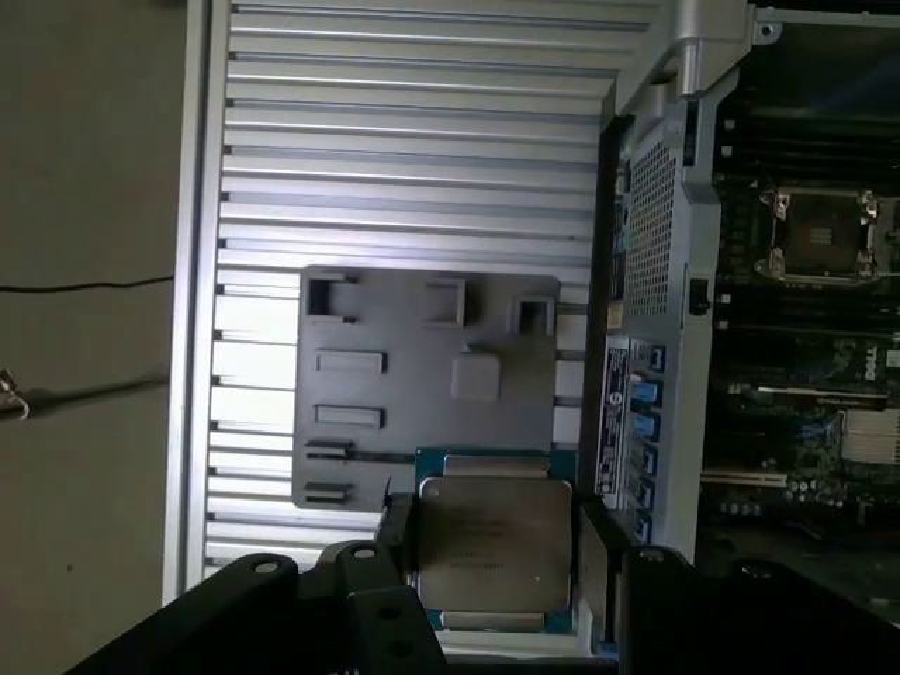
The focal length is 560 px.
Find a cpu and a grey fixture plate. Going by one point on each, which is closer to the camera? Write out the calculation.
Cpu: at (492, 546), depth: about 15.6 cm
Grey fixture plate: at (409, 338), depth: about 46.7 cm
Compare the depths: 15.6 < 46.7
Closer: cpu
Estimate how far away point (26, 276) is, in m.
1.343
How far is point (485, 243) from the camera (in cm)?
47.0
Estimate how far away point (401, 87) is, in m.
0.468
